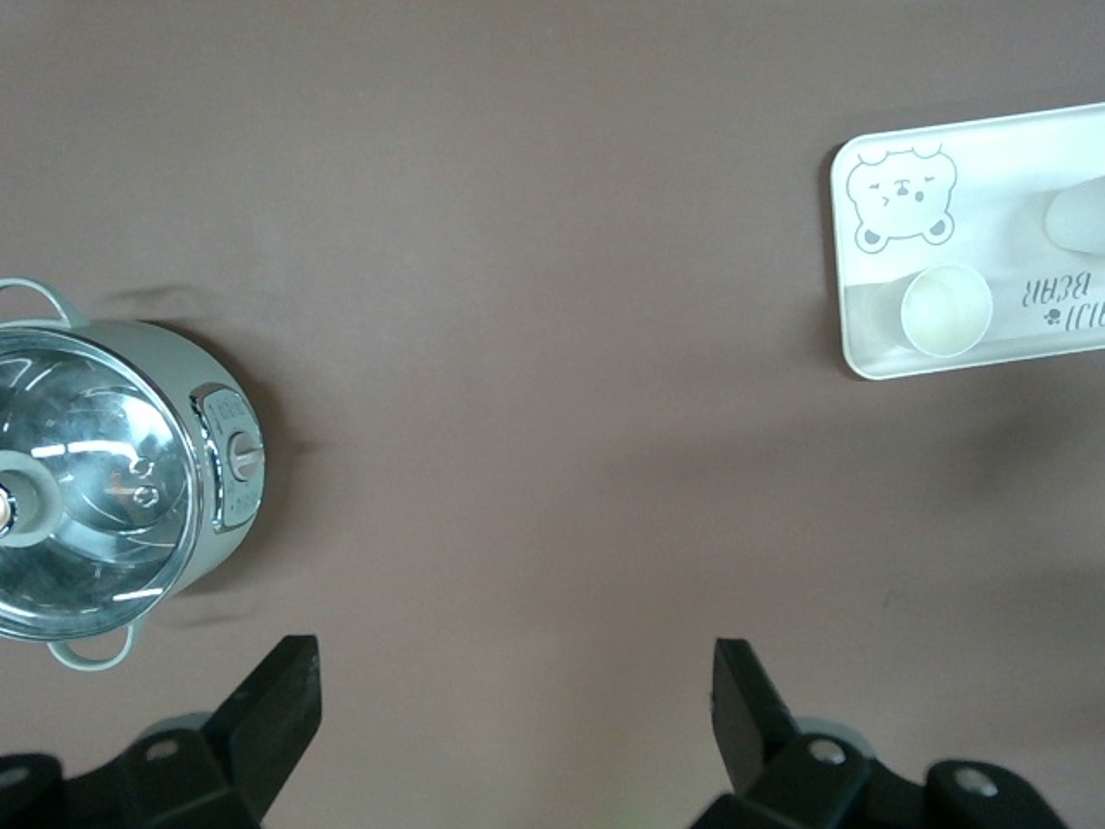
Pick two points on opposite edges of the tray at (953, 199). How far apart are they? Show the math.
True size ≈ 22.4 cm
Edges: (959, 122), (992, 364)
Size in the image = √((992 − 959)² + (364 − 122)²) = 244 px
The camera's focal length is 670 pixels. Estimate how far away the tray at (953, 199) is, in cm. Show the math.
Depth = focal length × true size ÷ size in the image = 670 × 22.4 ÷ 244 = 61.5 cm
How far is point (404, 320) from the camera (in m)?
0.618
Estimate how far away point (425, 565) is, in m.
0.652
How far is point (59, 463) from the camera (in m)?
0.554
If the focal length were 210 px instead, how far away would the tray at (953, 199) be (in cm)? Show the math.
Depth = focal length × true size ÷ size in the image = 210 × 22.4 ÷ 244 = 19.3 cm
